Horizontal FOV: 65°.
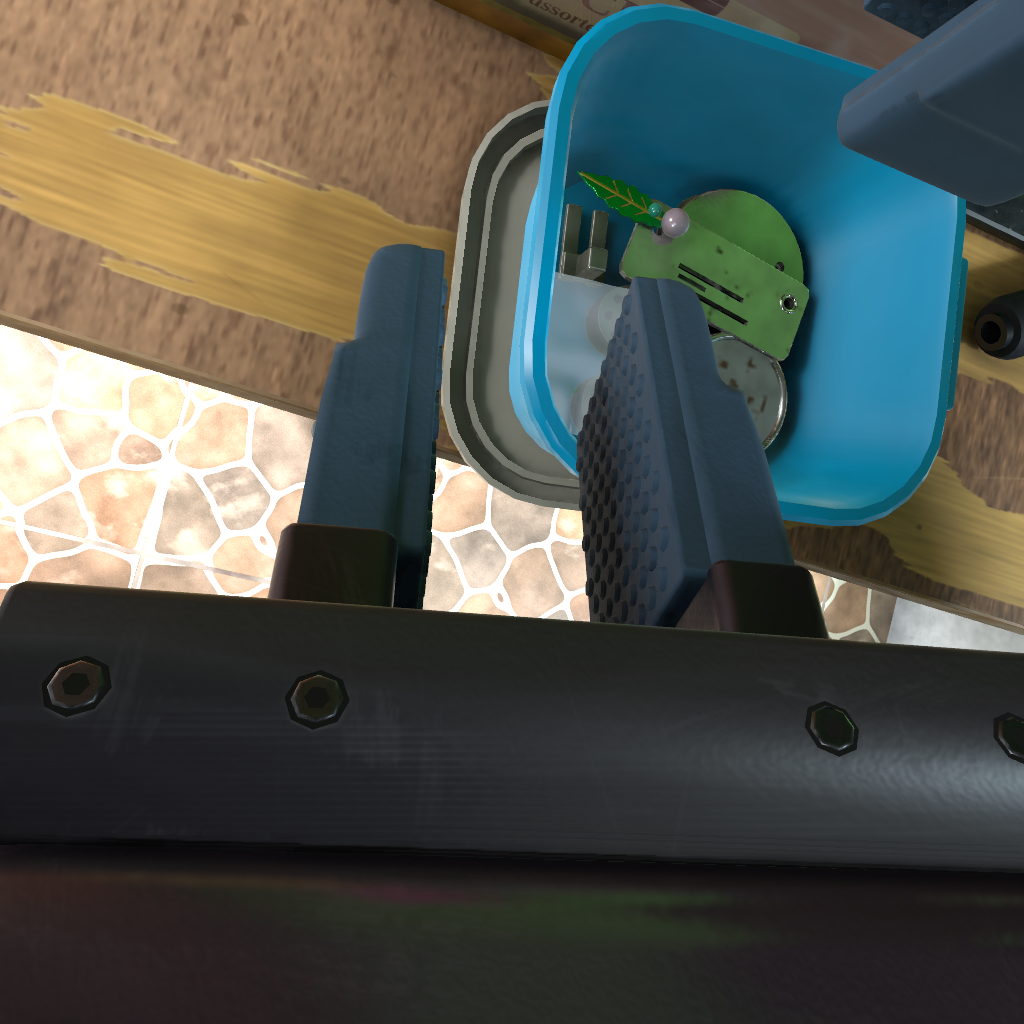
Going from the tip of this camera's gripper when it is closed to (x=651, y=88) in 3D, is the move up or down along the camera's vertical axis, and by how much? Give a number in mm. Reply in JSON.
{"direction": "up", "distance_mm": 90}

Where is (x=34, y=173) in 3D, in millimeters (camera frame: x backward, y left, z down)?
(-214, 128, -91)

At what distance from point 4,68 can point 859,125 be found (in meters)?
0.21

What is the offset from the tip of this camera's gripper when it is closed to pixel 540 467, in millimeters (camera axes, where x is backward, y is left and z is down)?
(-123, -8, 11)

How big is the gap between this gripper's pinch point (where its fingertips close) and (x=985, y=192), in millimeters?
100

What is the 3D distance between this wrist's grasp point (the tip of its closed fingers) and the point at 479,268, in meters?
0.12

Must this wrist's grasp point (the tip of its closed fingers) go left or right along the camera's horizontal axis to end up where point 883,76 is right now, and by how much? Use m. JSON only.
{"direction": "right", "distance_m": 0.064}

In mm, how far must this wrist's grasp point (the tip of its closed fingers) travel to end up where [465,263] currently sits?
127

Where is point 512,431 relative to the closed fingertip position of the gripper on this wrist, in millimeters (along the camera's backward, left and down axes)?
(-120, 1, 0)

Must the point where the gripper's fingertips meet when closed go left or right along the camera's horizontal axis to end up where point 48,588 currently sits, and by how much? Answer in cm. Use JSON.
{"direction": "left", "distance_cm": 3.9}

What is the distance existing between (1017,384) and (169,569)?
2.845ft

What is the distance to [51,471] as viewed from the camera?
89.3cm

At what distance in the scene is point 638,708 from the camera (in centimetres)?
6.6

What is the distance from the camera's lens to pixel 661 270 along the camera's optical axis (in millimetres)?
242

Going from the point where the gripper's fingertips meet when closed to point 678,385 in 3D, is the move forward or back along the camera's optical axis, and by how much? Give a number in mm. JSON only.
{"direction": "back", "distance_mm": 27}

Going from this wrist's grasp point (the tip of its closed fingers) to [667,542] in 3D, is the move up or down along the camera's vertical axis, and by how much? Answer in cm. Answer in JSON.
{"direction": "down", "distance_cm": 2.8}

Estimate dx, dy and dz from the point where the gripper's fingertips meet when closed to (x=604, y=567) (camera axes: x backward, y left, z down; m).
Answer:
(0.012, -0.012, 0.033)

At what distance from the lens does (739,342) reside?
251 millimetres

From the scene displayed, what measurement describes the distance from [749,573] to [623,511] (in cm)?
2.7

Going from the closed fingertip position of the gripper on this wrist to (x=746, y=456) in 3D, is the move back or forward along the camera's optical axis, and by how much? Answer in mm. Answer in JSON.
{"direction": "back", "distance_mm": 33}
